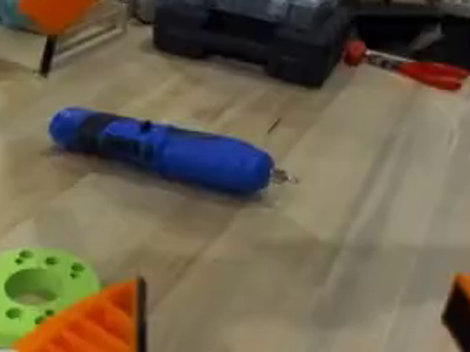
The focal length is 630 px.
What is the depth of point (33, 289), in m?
0.43
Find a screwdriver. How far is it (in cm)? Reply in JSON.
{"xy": [204, 159], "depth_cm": 54.1}
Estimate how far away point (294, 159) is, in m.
0.63
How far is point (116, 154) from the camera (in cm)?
57.2
